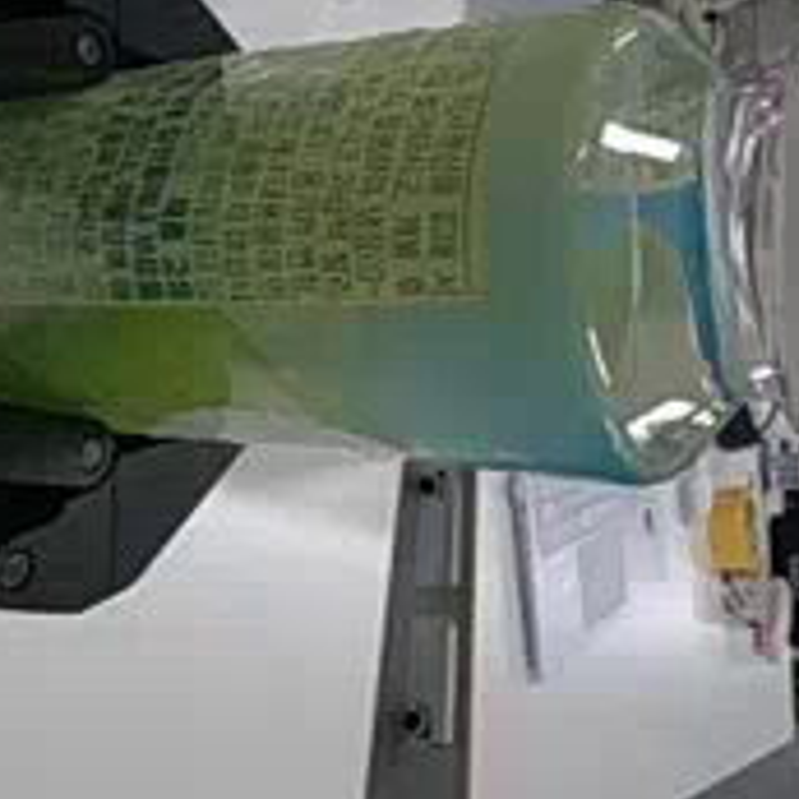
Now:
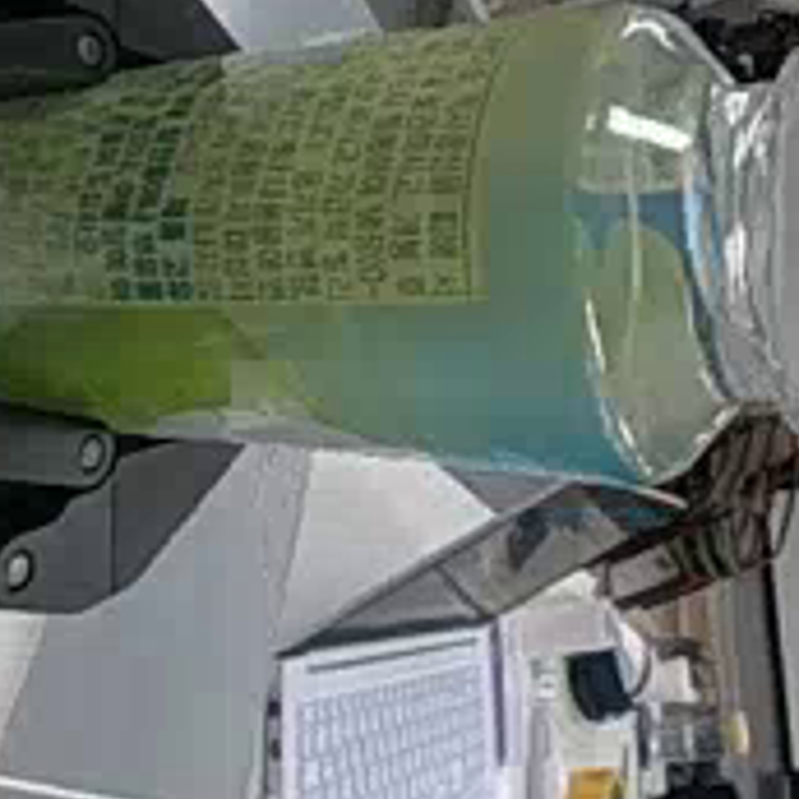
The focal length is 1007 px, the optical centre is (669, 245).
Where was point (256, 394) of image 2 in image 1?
on the gripper
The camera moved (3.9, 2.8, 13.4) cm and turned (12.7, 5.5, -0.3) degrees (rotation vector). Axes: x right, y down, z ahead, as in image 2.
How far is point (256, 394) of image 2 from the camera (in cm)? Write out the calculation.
Same point in image 1: it moves with the camera, so can't triangulate
Depth ≈ 11.5 cm
